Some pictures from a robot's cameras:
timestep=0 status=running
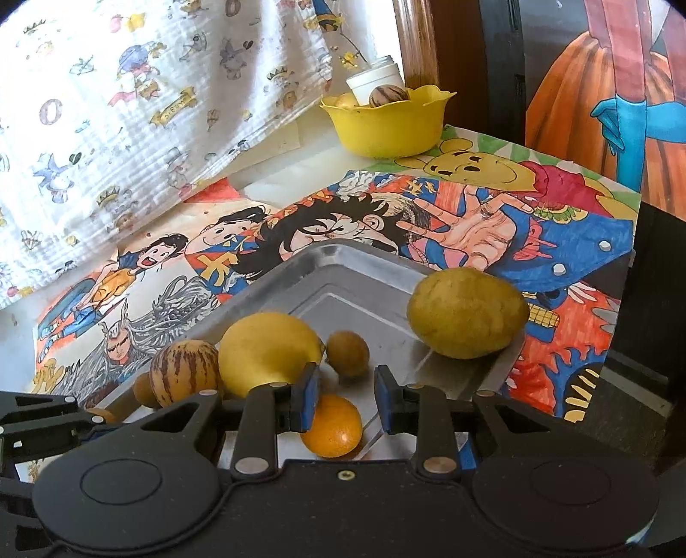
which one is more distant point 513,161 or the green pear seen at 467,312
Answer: Point 513,161.
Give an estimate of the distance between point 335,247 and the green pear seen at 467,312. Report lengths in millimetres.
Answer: Around 159 millimetres, point to point.
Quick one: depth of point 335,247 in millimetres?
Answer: The depth is 292 millimetres.
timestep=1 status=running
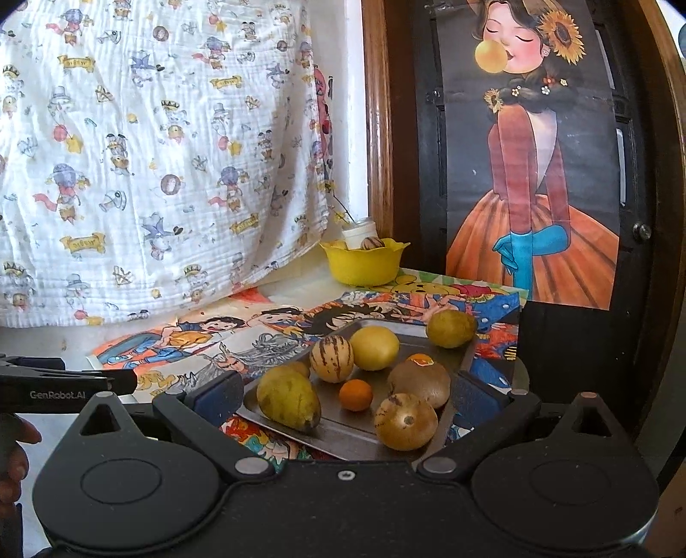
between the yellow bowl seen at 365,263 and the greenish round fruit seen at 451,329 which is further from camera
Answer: The yellow bowl lies farther out.
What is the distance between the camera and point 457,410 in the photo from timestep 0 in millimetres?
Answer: Around 87 millimetres.
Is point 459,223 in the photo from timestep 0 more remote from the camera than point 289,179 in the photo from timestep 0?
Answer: Nope.
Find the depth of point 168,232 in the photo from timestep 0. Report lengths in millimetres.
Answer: 412 millimetres.
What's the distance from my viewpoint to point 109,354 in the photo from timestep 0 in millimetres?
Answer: 244 millimetres.
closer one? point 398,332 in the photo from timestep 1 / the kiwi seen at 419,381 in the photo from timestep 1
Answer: The kiwi seen at 419,381 in the photo from timestep 1, I think.
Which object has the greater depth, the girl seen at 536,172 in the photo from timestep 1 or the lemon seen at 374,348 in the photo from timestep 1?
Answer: I think the girl.
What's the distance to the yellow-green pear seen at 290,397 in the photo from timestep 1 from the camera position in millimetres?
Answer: Roughly 259 millimetres.
